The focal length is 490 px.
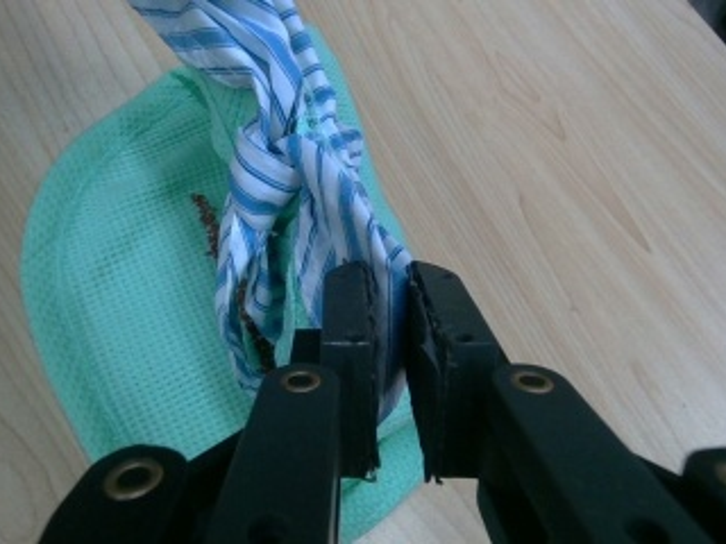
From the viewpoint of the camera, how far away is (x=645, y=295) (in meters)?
0.238

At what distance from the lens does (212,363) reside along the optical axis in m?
0.162

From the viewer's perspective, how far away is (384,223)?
0.205m

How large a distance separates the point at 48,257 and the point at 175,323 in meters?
0.048

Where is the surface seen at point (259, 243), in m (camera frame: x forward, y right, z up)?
(0.105, -0.022, 0.006)

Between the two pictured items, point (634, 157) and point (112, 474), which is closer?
point (112, 474)

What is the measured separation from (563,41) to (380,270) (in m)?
0.269

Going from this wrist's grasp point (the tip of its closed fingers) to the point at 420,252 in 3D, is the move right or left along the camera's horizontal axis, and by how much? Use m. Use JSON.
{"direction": "right", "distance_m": 0.019}

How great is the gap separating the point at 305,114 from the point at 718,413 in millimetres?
232

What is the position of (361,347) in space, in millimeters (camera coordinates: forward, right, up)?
(72, 0, -11)

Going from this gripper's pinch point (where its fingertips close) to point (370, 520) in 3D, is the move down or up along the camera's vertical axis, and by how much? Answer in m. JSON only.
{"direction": "down", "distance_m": 0.074}

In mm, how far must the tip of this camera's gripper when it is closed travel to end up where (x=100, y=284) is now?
106

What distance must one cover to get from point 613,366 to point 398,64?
173mm

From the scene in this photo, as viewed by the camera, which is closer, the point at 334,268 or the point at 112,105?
the point at 334,268

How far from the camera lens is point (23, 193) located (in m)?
0.168

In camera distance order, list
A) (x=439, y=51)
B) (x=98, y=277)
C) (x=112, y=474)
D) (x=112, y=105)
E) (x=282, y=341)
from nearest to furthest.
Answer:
(x=112, y=474) < (x=282, y=341) < (x=98, y=277) < (x=112, y=105) < (x=439, y=51)

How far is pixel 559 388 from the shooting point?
0.225ft

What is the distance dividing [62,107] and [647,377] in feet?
0.878

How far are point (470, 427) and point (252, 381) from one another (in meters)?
0.065

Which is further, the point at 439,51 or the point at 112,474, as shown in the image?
the point at 439,51

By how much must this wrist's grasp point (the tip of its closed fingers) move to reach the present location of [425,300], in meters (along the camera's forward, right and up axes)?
(-0.027, 0.006, 0.001)

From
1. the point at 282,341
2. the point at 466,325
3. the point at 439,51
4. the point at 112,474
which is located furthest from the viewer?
the point at 439,51

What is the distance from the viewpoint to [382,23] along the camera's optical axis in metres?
0.252

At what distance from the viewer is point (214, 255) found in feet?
0.580

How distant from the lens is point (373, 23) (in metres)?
0.250

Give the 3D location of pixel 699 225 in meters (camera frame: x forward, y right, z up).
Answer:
(0.268, 0.180, 0.025)

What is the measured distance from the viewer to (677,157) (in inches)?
11.18
